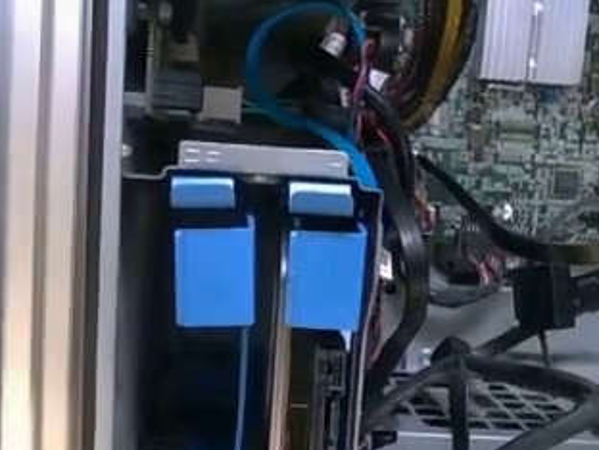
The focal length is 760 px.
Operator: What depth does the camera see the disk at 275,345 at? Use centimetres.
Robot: Approx. 21.0 centimetres.
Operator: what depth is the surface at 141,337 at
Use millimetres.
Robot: Approx. 263 millimetres.
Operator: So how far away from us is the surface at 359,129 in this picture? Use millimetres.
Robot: Approx. 251 millimetres.
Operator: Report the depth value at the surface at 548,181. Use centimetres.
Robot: Approx. 34.4 centimetres.
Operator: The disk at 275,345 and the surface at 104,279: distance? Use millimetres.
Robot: Approx. 52 millimetres.
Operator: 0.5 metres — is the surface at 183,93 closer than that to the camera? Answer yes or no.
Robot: Yes.
